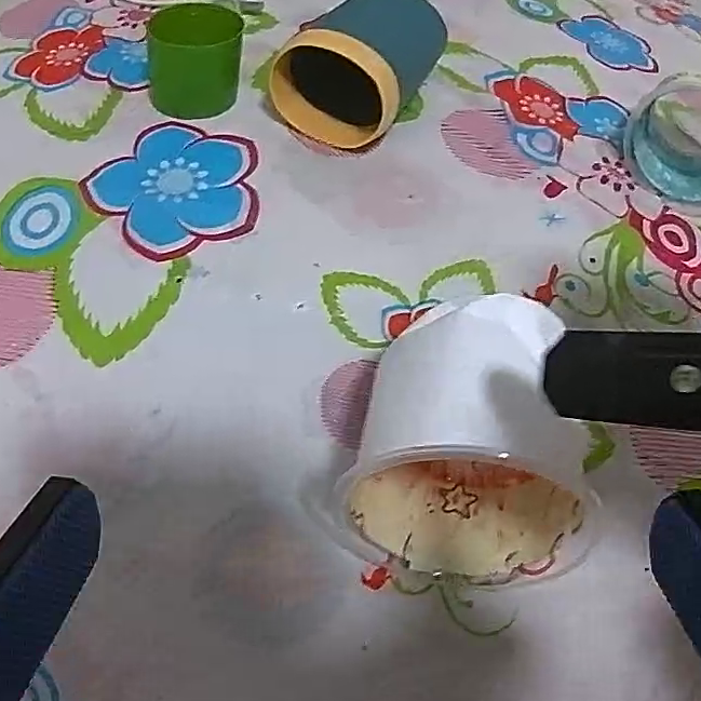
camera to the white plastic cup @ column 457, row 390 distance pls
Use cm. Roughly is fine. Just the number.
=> 17
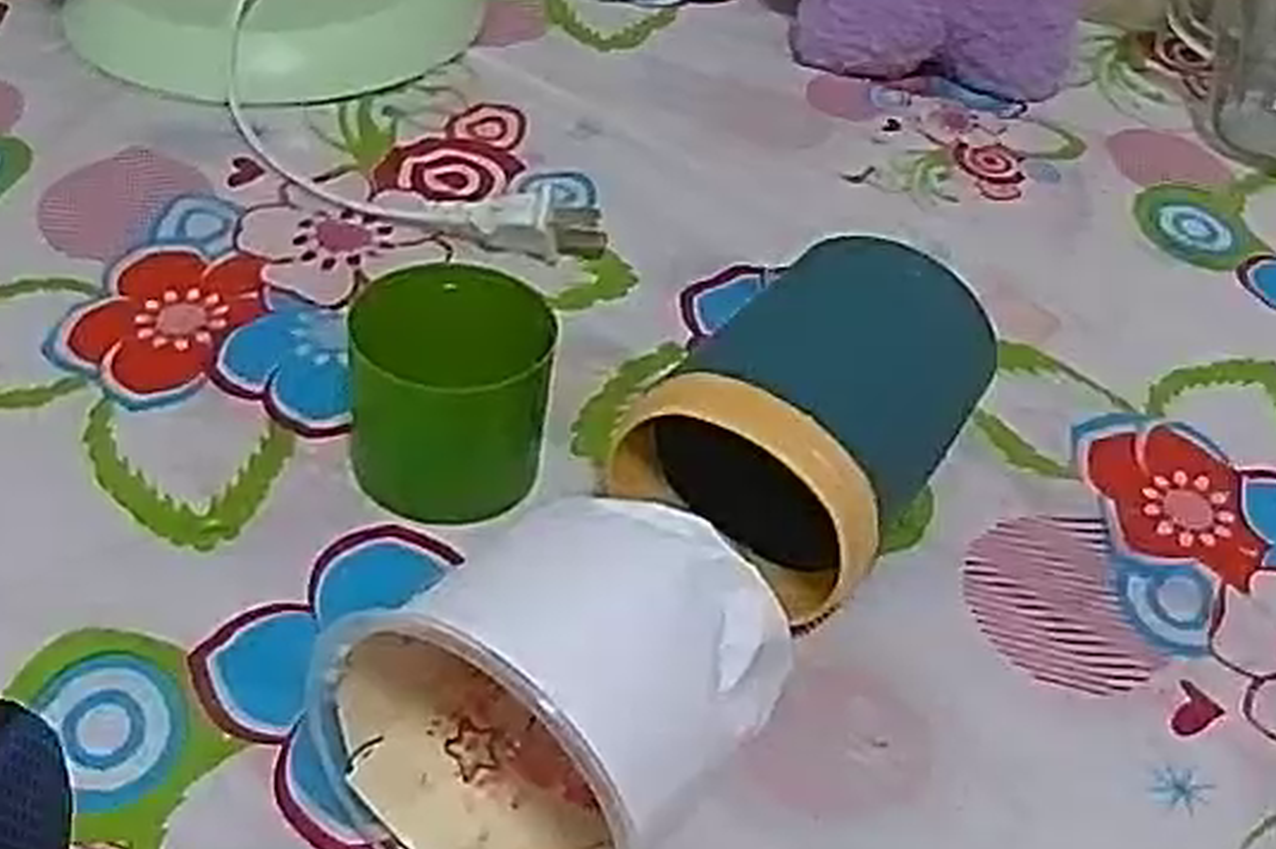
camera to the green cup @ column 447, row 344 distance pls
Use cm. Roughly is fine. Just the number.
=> 38
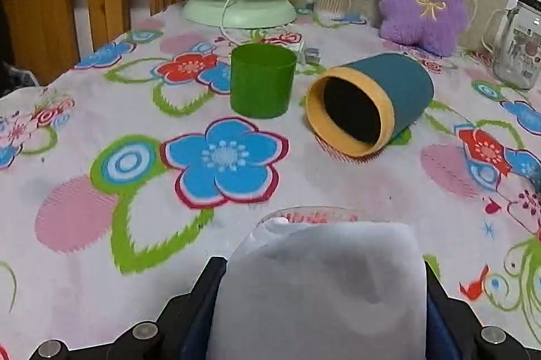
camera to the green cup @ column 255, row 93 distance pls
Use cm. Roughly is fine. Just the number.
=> 25
